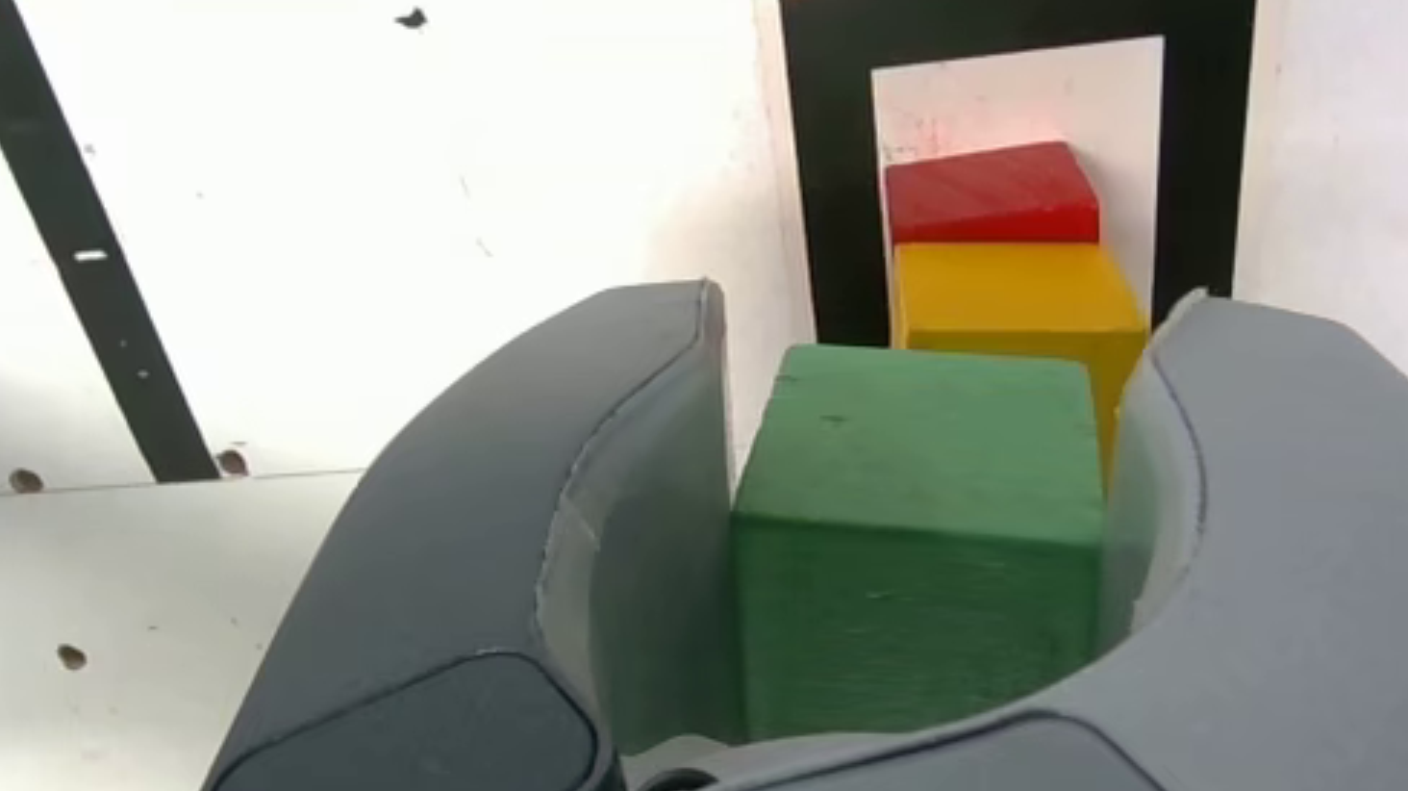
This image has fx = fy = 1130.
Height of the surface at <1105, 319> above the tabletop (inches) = 3
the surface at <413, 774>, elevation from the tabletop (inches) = 8
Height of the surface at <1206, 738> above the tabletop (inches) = 8
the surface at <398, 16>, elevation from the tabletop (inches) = 0
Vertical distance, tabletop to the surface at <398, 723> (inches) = 8
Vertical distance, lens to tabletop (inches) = 10
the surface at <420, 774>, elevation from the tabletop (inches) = 8
